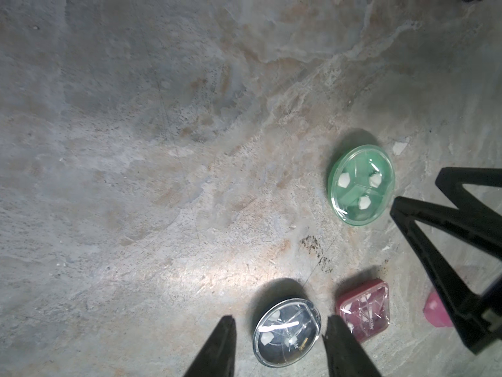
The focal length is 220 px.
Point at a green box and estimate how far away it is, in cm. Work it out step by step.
Pixel: (360, 183)
Edges: (329, 202), (393, 170)
Span in pixels = √((393 - 329)² + (202 - 170)²) = 72 px
True span ≈ 8.0 cm
Distance = focal length × true span / span in pixels = 220 × 8.0 / 72 = 24.4 cm
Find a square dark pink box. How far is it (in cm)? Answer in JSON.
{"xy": [364, 308], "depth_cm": 25.6}
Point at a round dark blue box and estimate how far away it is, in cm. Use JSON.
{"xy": [286, 332], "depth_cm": 23.2}
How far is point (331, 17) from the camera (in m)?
0.187
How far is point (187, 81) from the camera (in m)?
0.164
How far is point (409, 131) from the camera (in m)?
0.243
